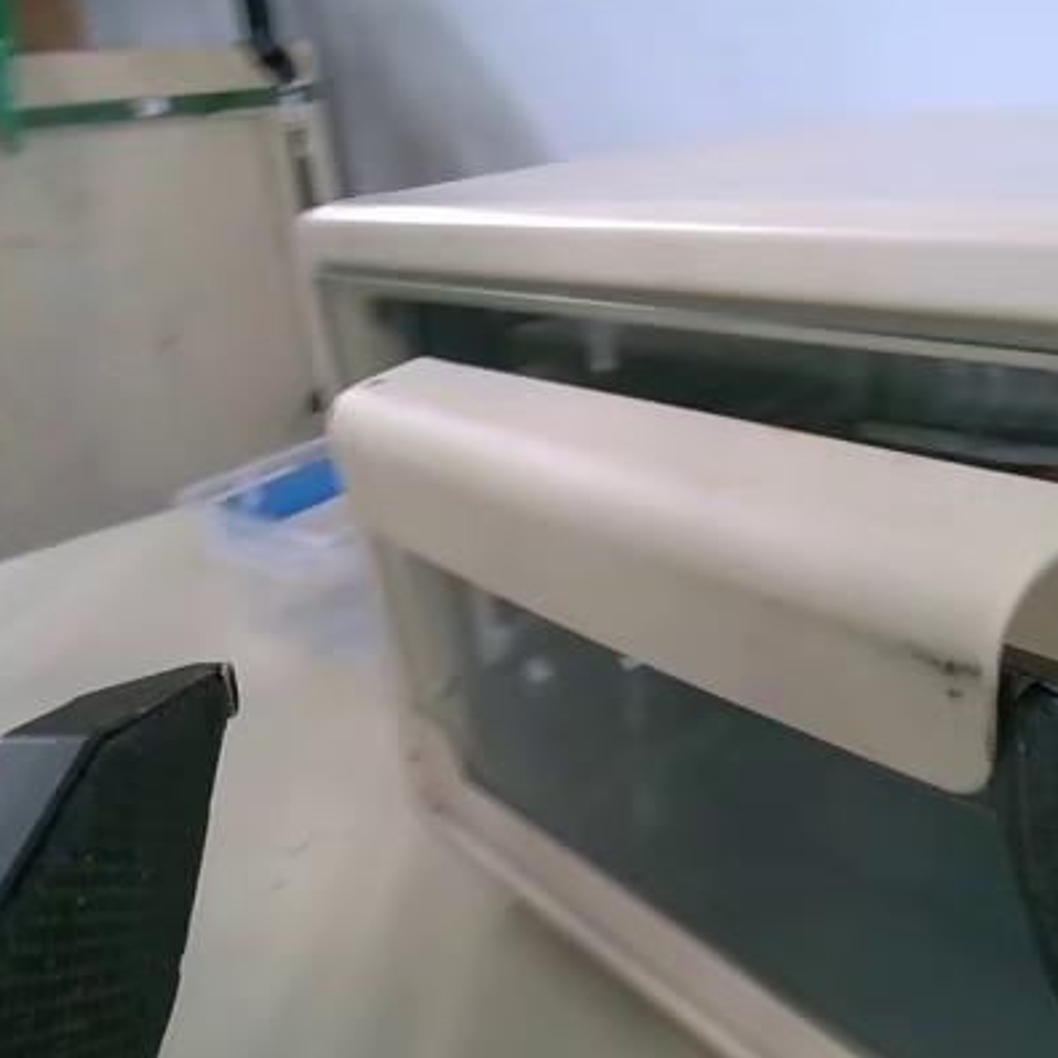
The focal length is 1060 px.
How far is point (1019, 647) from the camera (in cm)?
9.7
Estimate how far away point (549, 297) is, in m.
0.200
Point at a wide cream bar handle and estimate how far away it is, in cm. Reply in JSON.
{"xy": [840, 586], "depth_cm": 10.1}
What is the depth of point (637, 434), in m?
0.144
